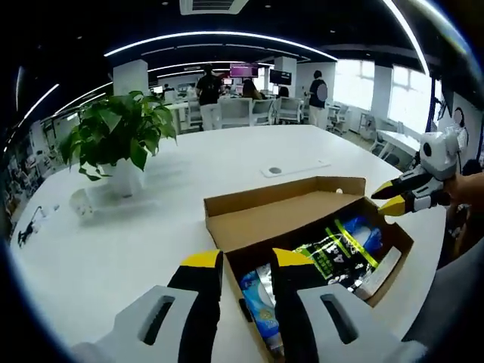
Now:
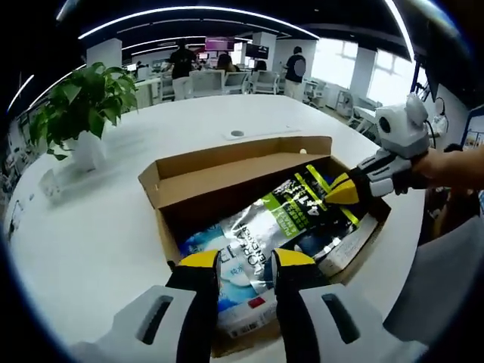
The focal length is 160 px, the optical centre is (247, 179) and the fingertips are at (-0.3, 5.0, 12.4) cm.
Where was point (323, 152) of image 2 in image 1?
[357, 192]
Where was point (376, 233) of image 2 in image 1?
[401, 263]
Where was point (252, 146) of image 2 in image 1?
[294, 186]
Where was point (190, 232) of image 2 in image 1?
[245, 270]
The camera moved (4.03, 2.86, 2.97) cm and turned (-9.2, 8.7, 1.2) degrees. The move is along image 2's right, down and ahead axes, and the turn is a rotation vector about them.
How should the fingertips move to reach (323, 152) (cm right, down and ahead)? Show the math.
In image 1: (357, 192)
Lens distortion: too large to triangulate
Depth by eye ≈ 28.6 cm
Right of the camera ≈ 14.8 cm
Down from the camera ≈ -5.4 cm
From the fingertips = (right, down, depth) - fingertips = (14.8, -5.4, 28.6) - (-0.3, 5.0, 12.4) = (15.1, -10.4, 16.2) cm
Between the fingers? no
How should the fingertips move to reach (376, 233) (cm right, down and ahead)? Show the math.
In image 1: (401, 263)
Lens distortion: too large to triangulate
Depth by eye ≈ 15.3 cm
Right of the camera ≈ 17.3 cm
Down from the camera ≈ 7.2 cm
From the fingertips = (right, down, depth) - fingertips = (17.3, 7.2, 15.3) - (-0.3, 5.0, 12.4) = (17.6, 2.2, 2.9) cm
Between the fingers? no
